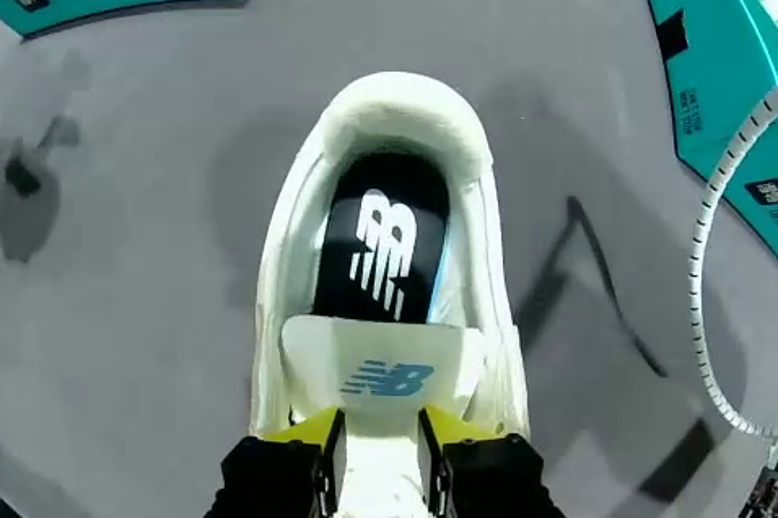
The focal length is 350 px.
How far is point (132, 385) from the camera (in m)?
0.189
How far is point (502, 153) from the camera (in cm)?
20.5
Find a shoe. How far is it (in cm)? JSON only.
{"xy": [391, 292], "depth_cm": 13.0}
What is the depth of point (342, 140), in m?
0.100
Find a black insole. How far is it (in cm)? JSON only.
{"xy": [358, 258], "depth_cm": 12.8}
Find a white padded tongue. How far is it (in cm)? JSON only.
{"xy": [368, 368], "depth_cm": 11.6}
